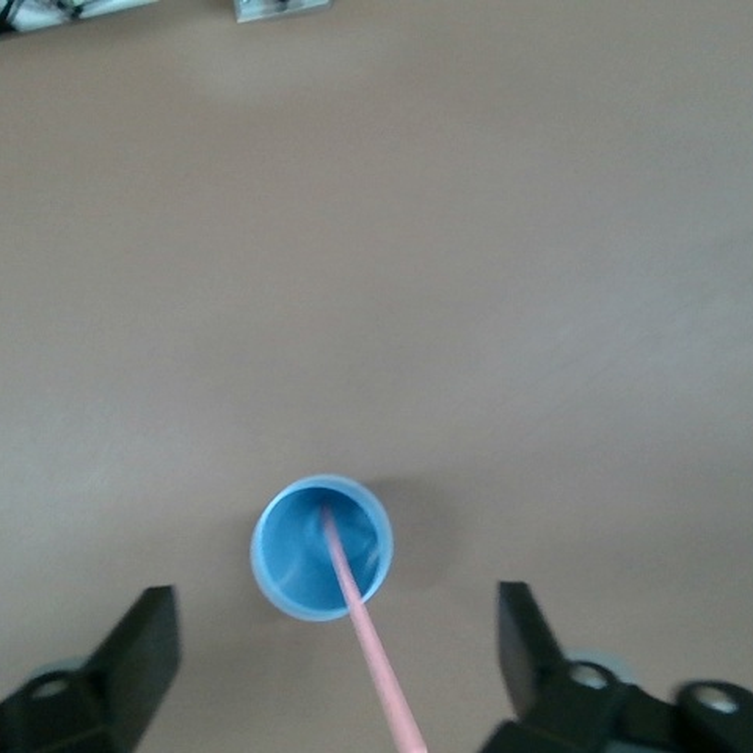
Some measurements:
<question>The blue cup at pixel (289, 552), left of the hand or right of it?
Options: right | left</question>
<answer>left</answer>
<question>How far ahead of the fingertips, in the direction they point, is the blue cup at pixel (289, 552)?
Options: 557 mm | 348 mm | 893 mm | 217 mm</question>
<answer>217 mm</answer>
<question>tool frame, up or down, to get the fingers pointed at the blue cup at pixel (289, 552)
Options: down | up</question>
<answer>down</answer>
